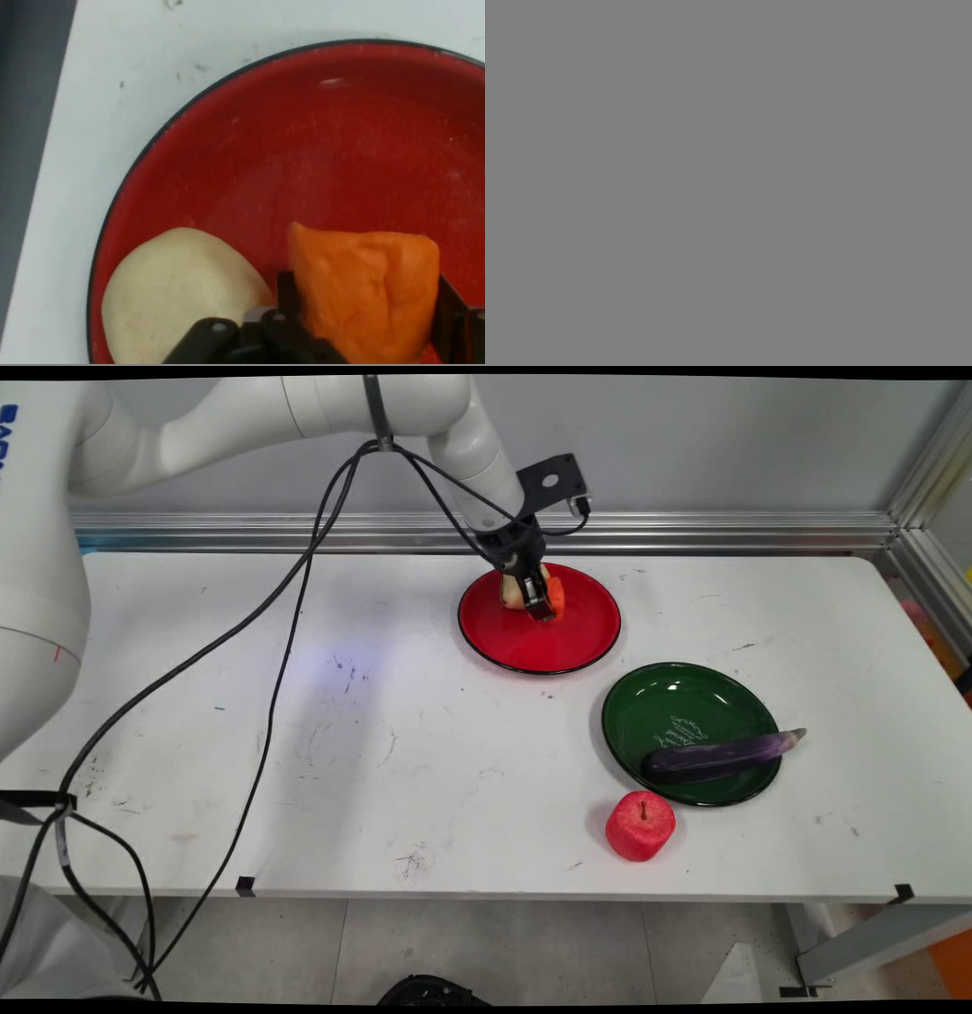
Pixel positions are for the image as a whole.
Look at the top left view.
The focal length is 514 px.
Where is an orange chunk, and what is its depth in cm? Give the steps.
Position in the image: (366, 285)
Opposite edges: (300, 294), (435, 306)
Apparent span = sqrt((435 - 300)^2 + (306 - 294)^2) = 136 px
Actual span ≈ 4.1 cm
Distance = focal length * actual span / apparent span = 514 * 4.1 / 136 = 15.5 cm
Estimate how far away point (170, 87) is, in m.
0.283
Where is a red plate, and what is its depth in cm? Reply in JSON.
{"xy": [383, 137], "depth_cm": 25.8}
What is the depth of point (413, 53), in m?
0.232
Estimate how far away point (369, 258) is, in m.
0.156
